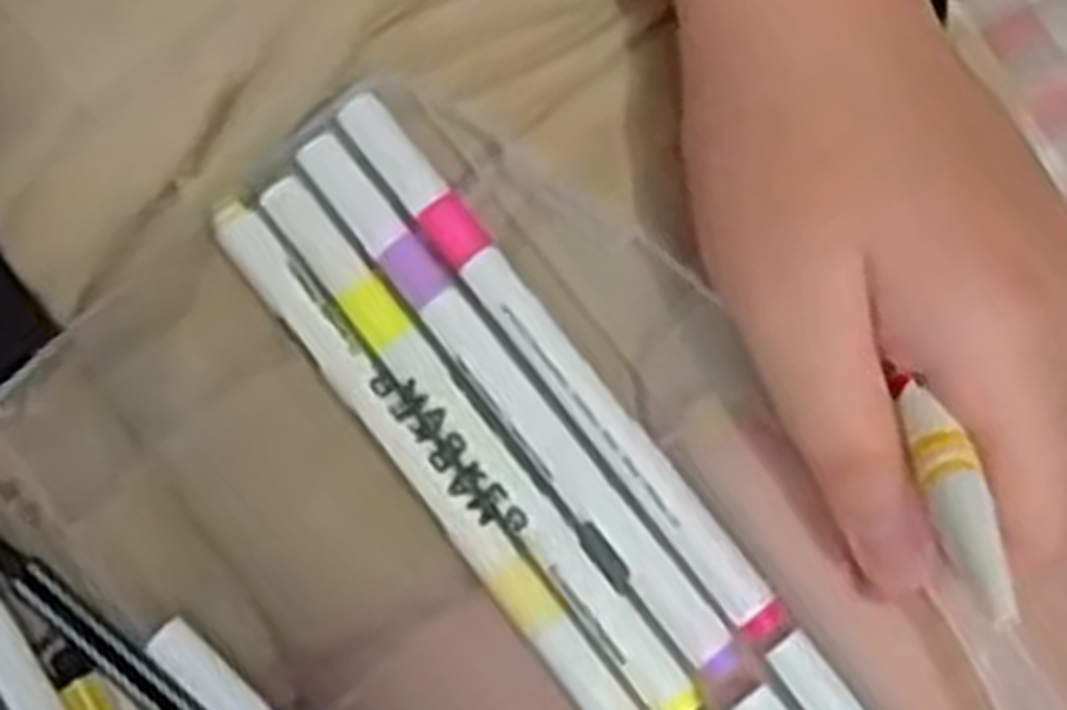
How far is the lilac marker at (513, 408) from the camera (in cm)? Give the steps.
Edges: (306, 143), (714, 660)
Physical size parallel to the image plane ≈ 13.1 cm
Apparent size = √((714 − 306)² + (660 − 143)²) = 659 px
Focal length ≈ 1690 px
Distance from the camera = focal length × physical size / apparent size = 1690 × 13.1 / 659 = 33.6 cm
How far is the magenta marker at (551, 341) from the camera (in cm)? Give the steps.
Edges: (349, 98), (774, 637)
Physical size parallel to the image plane ≈ 13.6 cm
Apparent size = √((774 − 349)² + (637 − 98)²) = 686 px
Distance from the camera = focal length × physical size / apparent size = 1690 × 13.6 / 686 = 33.5 cm
